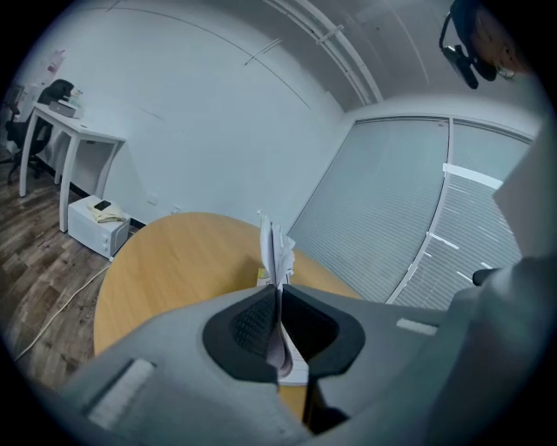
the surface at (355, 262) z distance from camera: 82.4 centimeters.
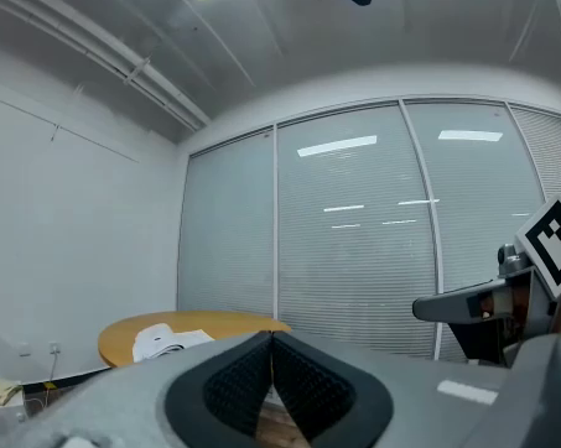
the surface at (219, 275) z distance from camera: 156.9 centimeters.
